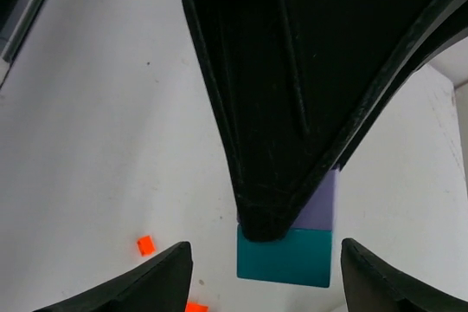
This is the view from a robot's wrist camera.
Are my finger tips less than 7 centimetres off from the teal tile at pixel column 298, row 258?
yes

